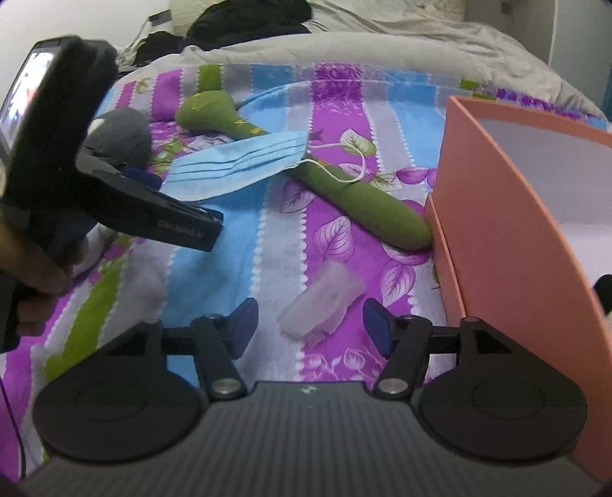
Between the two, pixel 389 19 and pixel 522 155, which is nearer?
pixel 522 155

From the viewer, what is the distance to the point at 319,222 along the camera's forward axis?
0.837ft

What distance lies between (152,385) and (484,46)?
0.936 m

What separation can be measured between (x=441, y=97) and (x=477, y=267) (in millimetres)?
381

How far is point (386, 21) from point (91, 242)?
0.905m

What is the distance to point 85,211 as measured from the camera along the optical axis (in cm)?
11.2

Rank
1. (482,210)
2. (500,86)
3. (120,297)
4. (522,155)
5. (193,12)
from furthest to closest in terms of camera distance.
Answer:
(193,12), (500,86), (120,297), (522,155), (482,210)

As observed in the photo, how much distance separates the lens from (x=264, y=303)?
0.670 ft

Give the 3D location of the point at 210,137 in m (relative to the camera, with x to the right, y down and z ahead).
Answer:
(-0.147, -0.149, 0.381)

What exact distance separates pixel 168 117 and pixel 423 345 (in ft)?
1.841

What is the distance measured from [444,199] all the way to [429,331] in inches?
5.09

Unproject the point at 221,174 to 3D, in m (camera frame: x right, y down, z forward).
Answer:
(-0.094, -0.067, 0.285)

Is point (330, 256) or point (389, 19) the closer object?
point (330, 256)

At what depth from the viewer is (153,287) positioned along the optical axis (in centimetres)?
21.7

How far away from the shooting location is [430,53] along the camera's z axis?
419mm

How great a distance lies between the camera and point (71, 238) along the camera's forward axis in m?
0.125

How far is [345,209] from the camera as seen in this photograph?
25.4 centimetres

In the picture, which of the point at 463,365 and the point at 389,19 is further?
the point at 389,19

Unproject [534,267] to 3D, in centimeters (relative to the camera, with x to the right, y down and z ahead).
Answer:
(8.5, 1.1, 8.3)

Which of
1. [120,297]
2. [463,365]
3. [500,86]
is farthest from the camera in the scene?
[500,86]

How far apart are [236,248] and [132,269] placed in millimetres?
108

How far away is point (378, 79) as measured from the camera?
1.369 feet

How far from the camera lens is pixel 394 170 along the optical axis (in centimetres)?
29.8
